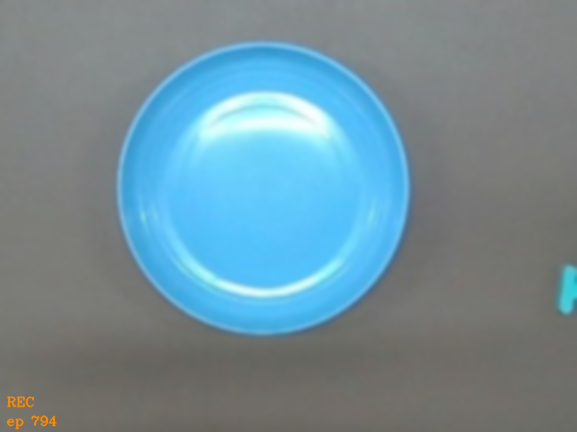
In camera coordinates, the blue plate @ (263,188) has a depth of 560 mm.
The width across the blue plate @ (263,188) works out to 199 mm.
